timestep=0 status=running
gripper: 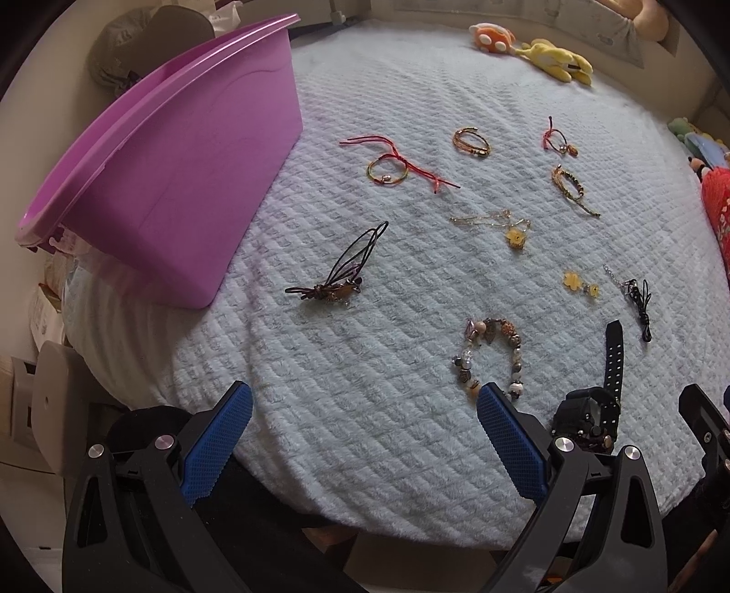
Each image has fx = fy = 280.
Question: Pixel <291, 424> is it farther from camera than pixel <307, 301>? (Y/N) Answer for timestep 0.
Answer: N

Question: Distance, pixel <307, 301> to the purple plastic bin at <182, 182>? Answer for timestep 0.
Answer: 5.6 in

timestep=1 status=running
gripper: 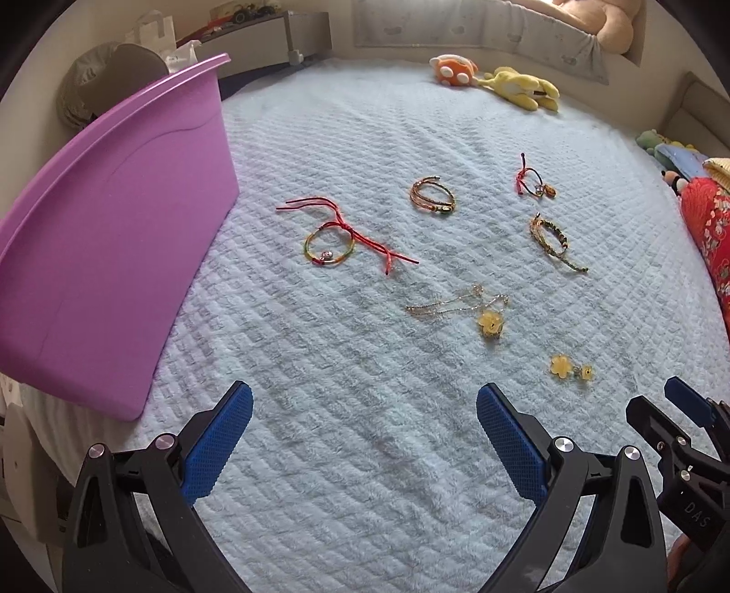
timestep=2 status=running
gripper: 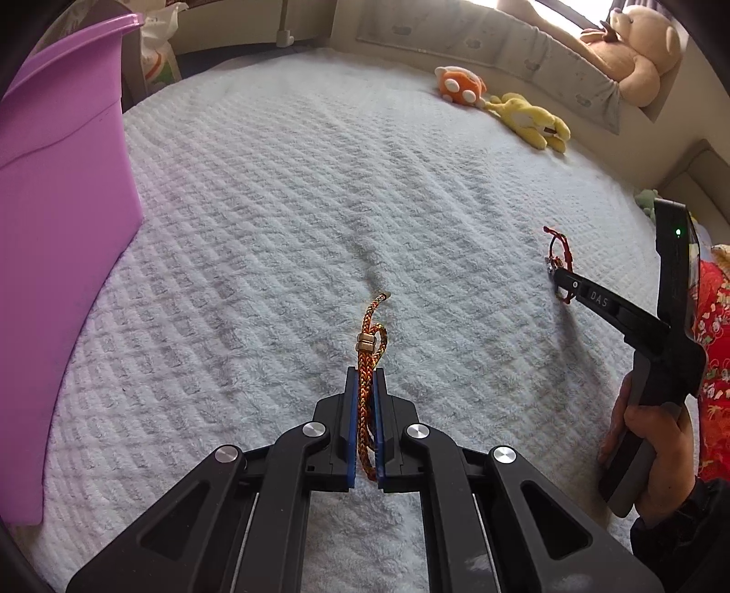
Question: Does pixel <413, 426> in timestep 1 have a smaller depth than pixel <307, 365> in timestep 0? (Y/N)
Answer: Y

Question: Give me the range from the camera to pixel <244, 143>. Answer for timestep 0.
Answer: 8.4 in

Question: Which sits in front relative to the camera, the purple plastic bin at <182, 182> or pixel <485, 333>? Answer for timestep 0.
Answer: the purple plastic bin at <182, 182>

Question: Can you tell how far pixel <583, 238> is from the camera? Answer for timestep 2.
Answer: 12.4 in

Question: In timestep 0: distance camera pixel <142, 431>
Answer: 7.2 in

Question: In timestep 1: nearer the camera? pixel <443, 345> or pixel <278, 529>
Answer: pixel <278, 529>

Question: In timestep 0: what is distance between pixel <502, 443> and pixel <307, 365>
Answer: 6.3 in

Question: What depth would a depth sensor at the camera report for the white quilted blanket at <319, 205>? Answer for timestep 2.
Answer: 8.9 in

